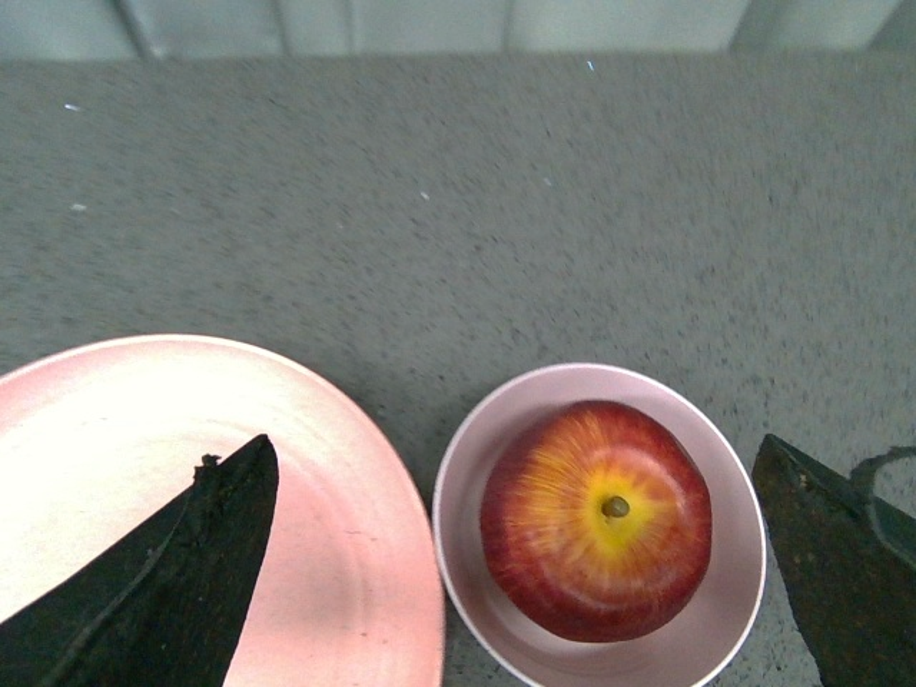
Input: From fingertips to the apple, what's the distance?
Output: About 0.091 meters.
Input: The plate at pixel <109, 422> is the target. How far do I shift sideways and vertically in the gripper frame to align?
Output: In gripper coordinates, pointing the fingers straight at the plate at pixel <109, 422> calls for a shift of 0.158 meters to the left and 0.079 meters down.
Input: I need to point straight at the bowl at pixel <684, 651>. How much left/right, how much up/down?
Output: Shift 0.071 meters to the right and 0.127 meters down.
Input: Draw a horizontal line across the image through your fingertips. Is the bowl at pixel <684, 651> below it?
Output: Yes.
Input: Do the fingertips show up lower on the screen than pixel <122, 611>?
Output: No.
